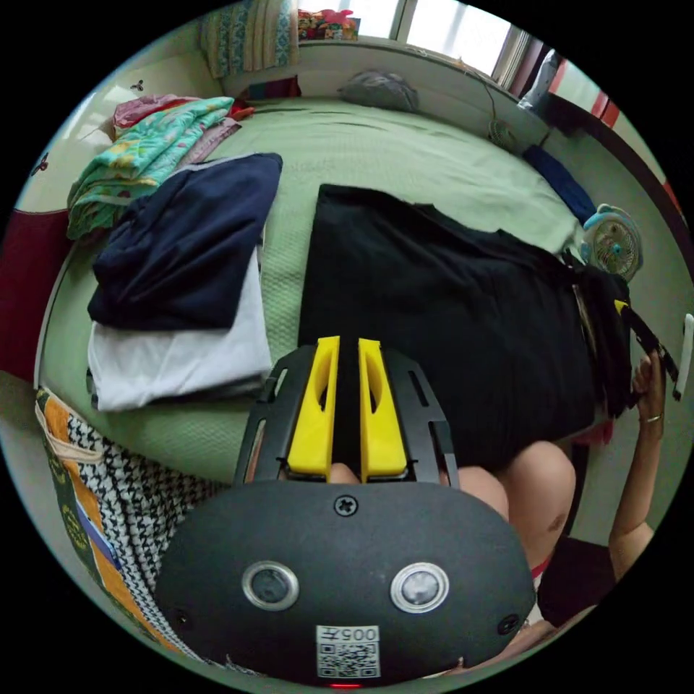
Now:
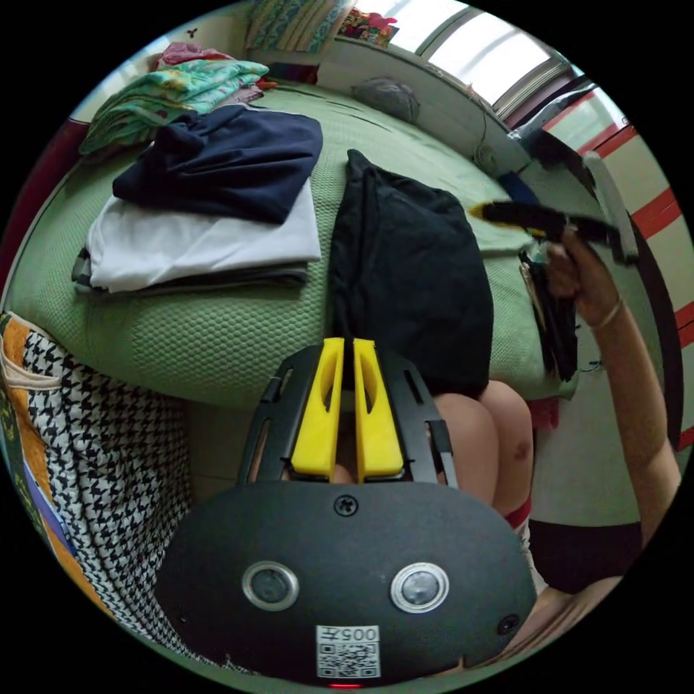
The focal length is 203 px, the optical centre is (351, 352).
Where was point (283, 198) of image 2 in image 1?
[225, 296]
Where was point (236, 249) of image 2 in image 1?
[194, 367]
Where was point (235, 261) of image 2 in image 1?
[195, 383]
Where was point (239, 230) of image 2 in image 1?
[194, 343]
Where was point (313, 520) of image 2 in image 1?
on the gripper
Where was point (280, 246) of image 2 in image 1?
[229, 362]
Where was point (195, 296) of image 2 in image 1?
[177, 412]
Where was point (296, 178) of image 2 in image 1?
[238, 261]
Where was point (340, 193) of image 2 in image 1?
[301, 252]
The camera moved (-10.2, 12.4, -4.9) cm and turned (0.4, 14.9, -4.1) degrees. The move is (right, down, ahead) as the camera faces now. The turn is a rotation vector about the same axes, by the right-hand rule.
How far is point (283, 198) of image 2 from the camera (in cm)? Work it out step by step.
Same point in image 1: (225, 296)
Lens distortion: too large to triangulate
Estimated depth ≈ 21.1 cm
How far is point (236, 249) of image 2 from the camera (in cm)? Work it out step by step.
Same point in image 1: (194, 367)
Lens distortion: too large to triangulate
Estimated depth ≈ 19.4 cm
